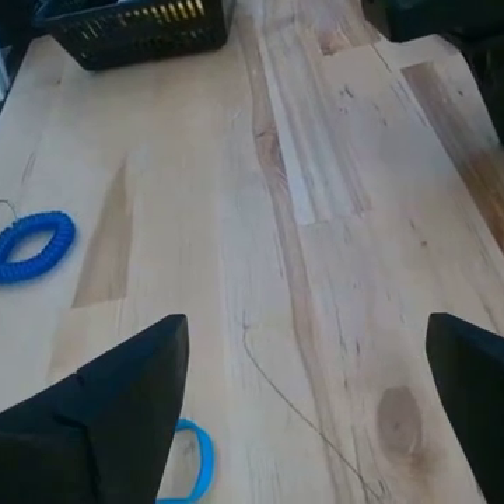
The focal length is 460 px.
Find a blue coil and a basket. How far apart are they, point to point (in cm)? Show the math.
Blue coil: pixel (2, 272), depth: about 25.5 cm
Basket: pixel (114, 34), depth: about 35.3 cm
Gap across the image: about 18.4 cm
Depth gap = 35.3 - 25.5 = 9.8 cm
Straight-line distance = sqrt(gap across the image^2 + depth gap^2) = sqrt(18.4^2 + 9.8^2) = 20.8 cm
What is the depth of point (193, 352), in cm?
20.8
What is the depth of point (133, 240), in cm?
25.9
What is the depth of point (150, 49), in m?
0.365
